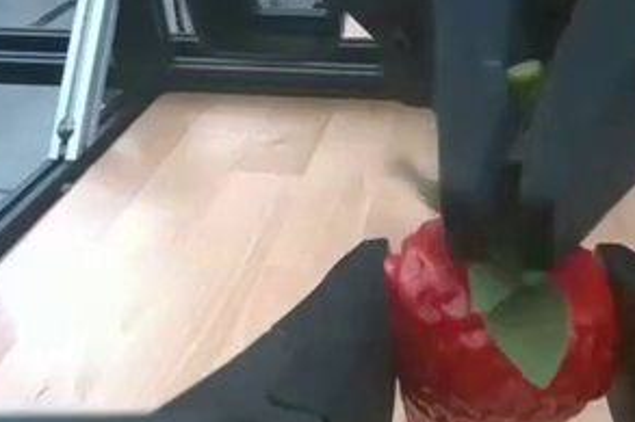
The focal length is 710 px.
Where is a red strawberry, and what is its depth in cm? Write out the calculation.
Location: (473, 375)
Edges: (397, 340), (613, 306)
Span in the image = √((613 − 397)² + (340 − 306)²) = 219 px
True span ≈ 2.7 cm
Depth = focal length × true span / span in the image = 710 × 2.7 / 219 = 8.8 cm
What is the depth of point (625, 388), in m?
0.086
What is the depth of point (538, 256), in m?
0.081
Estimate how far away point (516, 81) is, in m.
0.089
